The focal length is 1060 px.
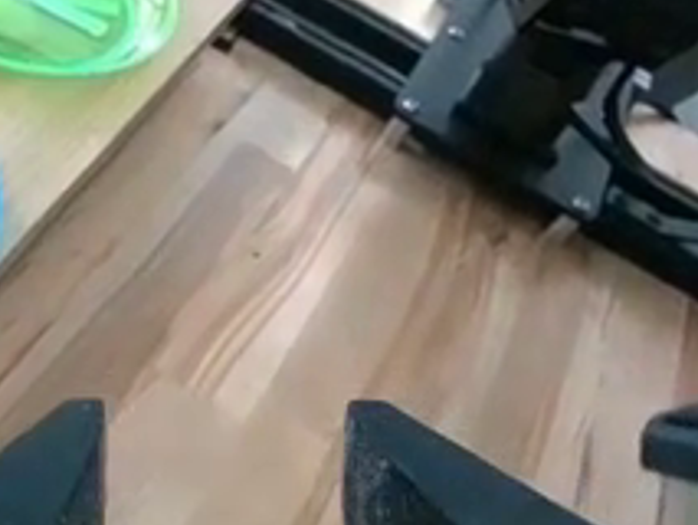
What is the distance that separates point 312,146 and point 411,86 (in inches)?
2.95

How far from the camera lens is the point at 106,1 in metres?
0.509

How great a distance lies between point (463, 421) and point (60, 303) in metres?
0.189

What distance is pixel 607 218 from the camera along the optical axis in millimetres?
632

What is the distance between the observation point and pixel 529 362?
0.546 m

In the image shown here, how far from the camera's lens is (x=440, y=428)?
488 mm

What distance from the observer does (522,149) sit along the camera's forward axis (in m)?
0.629

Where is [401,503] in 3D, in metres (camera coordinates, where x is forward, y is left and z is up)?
(0.088, -0.004, -0.019)

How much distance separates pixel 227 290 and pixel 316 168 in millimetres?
116

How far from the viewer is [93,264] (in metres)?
0.461

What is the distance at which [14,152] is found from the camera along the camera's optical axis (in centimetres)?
42.0

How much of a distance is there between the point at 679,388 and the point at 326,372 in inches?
8.12

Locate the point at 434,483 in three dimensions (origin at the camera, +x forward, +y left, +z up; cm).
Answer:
(8.6, -0.6, -1.7)

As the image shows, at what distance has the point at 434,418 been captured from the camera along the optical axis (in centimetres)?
48.9

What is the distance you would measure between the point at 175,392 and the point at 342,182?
0.189m

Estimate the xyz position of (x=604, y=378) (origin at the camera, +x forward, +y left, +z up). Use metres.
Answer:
(0.561, -0.123, -0.058)

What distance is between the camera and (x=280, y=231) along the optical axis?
531mm

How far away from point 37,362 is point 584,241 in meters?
0.346
